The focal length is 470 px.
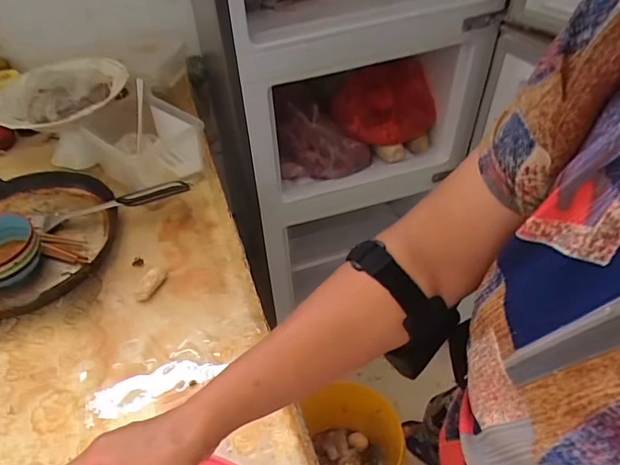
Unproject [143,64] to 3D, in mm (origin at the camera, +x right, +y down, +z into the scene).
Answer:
(-422, -422, 1171)

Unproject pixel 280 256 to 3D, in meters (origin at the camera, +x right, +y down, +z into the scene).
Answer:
(-0.072, 0.060, 1.124)

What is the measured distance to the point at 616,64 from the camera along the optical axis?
210 millimetres

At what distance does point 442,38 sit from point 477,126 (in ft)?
0.698

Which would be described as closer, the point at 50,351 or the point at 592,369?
the point at 592,369

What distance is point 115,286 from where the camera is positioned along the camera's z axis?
0.728 m

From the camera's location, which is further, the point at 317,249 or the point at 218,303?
the point at 317,249

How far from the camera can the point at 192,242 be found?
80.5cm

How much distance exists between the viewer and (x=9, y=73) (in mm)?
1096

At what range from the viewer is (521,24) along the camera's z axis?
0.829 meters

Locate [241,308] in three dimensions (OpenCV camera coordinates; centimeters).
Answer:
(-10.4, 11.5, 68.7)

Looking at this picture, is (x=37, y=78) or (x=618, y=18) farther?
(x=37, y=78)

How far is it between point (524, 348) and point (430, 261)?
0.096 m

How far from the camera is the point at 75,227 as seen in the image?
841mm

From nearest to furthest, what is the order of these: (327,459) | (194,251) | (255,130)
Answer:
(194,251), (255,130), (327,459)

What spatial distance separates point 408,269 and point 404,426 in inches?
42.86

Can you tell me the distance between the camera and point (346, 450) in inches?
49.22

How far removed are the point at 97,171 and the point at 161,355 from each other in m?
0.517

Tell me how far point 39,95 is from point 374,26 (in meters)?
0.697

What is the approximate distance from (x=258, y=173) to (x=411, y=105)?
1.298ft

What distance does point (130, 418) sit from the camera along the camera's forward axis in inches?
22.50

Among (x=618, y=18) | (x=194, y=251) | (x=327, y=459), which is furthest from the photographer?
(x=327, y=459)

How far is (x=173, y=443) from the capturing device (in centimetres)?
30.4
